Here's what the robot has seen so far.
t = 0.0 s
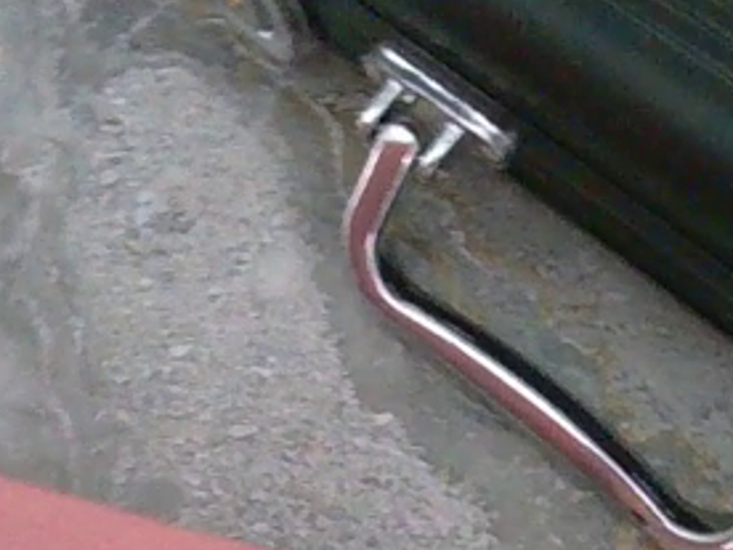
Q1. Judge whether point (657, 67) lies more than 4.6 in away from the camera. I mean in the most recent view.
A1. Yes.

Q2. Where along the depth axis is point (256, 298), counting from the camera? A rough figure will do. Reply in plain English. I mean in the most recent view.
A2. Somewhere near 9 in.

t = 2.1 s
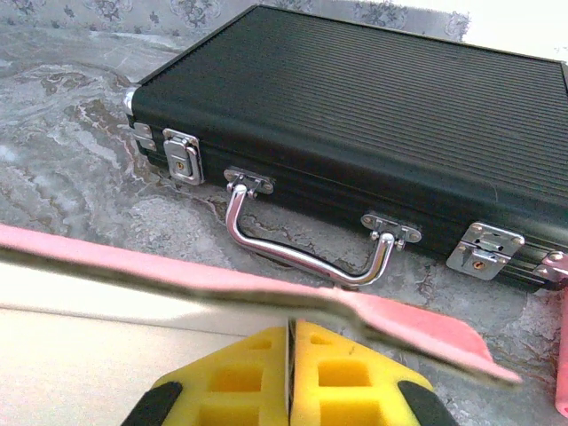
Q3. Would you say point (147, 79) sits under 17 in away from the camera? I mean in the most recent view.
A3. Yes.

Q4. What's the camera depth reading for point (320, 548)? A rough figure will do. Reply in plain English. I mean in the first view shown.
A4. I'd estimate 8 in.

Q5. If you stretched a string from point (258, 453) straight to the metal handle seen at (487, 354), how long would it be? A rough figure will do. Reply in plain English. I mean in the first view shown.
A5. approx 2 in

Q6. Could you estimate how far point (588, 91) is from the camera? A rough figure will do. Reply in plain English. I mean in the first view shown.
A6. 6 in, roughly.

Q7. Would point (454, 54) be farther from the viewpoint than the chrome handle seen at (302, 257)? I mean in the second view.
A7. Yes.

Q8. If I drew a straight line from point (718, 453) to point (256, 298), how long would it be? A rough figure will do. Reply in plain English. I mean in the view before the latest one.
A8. Around 4 in.

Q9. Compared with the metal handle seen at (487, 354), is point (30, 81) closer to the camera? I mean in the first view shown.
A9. No.

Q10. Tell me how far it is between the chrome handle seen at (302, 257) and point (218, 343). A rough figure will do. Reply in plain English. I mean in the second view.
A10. 3 in

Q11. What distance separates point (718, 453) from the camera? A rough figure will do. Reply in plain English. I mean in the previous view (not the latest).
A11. Looks like 8 in.

